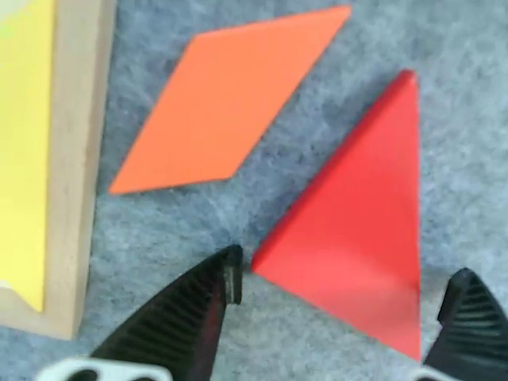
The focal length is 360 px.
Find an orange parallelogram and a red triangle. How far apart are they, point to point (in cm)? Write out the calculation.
Orange parallelogram: pixel (236, 75), depth ≈ 8.1 cm
Red triangle: pixel (341, 250), depth ≈ 10.2 cm
Difference across the image ≈ 5.2 cm
Depth difference = 10.2 − 8.1 = 2.1 cm
Total distance = √(difference across the image² + depth difference²) = √(5.2² + 2.1²) = 5.6 cm
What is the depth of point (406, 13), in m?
0.083
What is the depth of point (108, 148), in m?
0.100
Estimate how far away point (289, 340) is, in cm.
13.1
